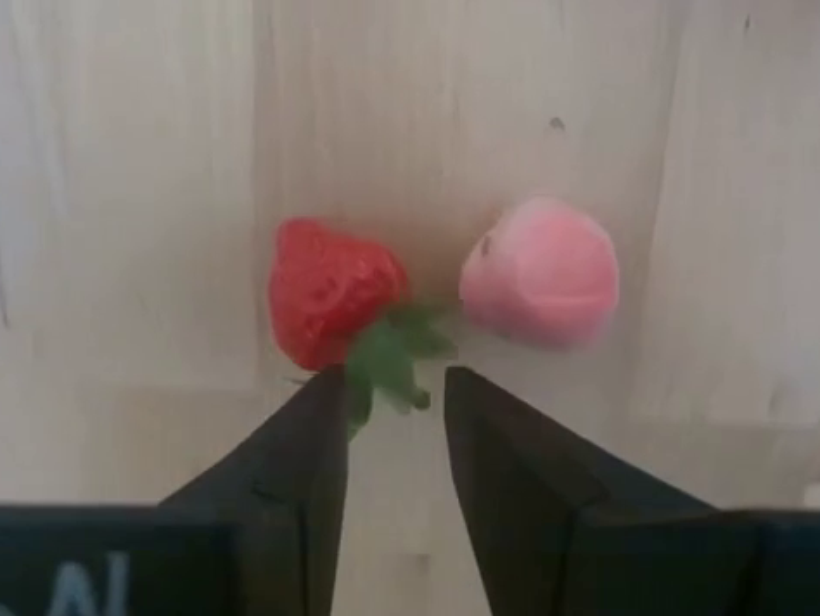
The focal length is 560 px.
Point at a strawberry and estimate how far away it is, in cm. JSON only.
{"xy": [350, 320], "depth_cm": 11.2}
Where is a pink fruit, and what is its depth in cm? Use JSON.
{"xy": [538, 284], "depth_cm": 10.5}
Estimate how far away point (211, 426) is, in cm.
14.7
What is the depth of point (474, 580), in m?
0.152
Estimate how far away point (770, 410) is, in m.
0.137
